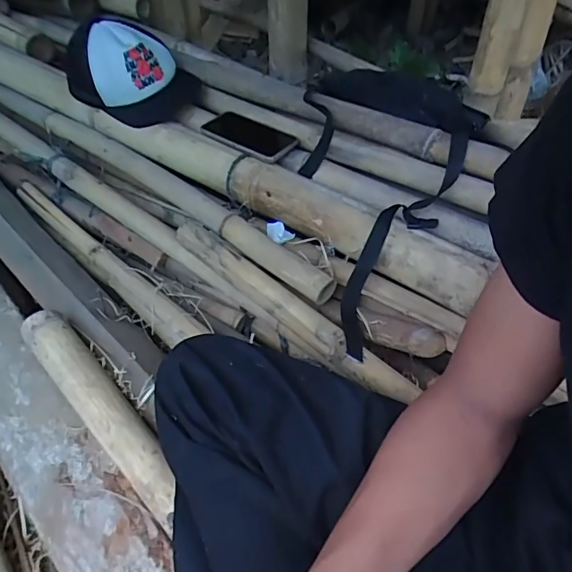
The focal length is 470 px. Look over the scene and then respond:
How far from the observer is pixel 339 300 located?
0.685m

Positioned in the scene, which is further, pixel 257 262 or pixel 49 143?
pixel 49 143

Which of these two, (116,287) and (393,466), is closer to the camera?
(393,466)

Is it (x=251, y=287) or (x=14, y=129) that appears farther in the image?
(x=14, y=129)

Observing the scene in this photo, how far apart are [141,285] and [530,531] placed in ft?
1.940

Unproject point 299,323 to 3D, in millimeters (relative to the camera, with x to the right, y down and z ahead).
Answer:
(17, 49, 607)

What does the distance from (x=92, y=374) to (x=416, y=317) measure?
421 mm

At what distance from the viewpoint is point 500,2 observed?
66.1 centimetres

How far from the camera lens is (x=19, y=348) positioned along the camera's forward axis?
622 millimetres

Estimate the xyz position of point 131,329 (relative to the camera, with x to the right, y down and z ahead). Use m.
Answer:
(-0.220, 0.062, 0.665)

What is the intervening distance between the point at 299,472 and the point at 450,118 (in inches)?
20.61

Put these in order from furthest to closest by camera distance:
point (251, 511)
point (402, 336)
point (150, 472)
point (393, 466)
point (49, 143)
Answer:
point (49, 143) → point (402, 336) → point (150, 472) → point (251, 511) → point (393, 466)

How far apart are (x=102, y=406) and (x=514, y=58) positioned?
785mm

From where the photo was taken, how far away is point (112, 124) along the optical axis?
0.856m

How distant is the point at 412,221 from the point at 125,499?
0.514 m

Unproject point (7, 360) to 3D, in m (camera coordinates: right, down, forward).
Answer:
(-0.371, 0.100, 0.623)

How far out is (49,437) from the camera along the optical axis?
57.4 cm

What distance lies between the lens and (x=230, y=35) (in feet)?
5.387

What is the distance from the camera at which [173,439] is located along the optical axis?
1.450 ft

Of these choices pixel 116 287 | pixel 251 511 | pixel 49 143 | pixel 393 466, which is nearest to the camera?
pixel 393 466

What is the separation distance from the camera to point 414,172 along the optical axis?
678 mm

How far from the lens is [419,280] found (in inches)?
25.73

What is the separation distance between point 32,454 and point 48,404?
6.0cm
